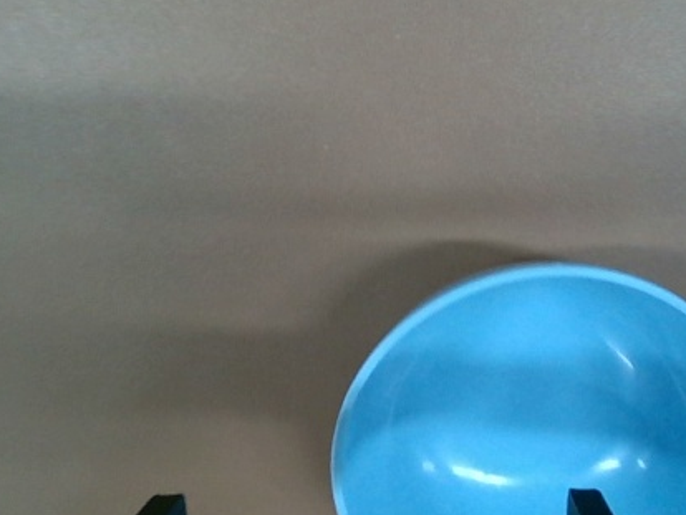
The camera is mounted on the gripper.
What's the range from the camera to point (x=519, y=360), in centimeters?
approx. 23.5 cm
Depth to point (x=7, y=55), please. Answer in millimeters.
approx. 236 mm
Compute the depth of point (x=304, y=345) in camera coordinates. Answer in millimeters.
approx. 251 mm
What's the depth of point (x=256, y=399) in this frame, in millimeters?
approx. 259 mm
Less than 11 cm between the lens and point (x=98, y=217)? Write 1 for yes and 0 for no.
0
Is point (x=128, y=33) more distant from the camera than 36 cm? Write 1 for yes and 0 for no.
0
